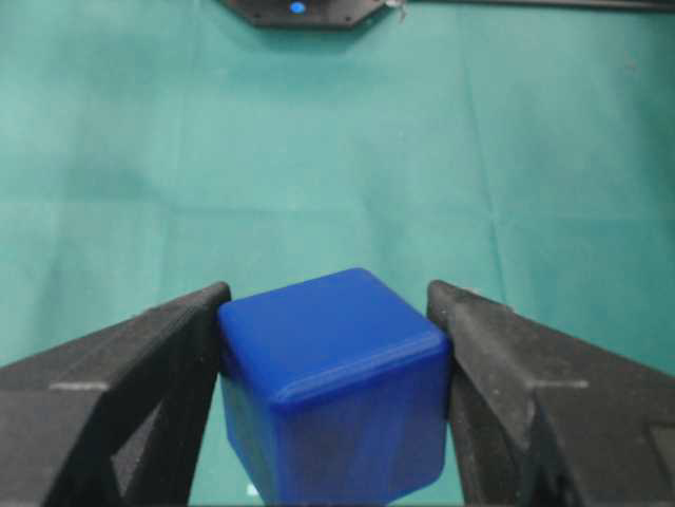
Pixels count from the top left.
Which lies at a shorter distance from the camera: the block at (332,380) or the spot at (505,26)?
The block at (332,380), it seems.
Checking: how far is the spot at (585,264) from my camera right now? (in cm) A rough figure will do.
That's 48 cm.
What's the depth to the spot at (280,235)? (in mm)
It's roughly 467 mm from the lens.
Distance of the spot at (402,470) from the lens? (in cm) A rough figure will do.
The spot at (402,470) sits about 14 cm away.
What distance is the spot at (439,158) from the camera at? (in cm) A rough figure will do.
Looks like 51 cm.
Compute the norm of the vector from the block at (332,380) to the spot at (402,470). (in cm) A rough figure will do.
Roughly 3 cm in a straight line.
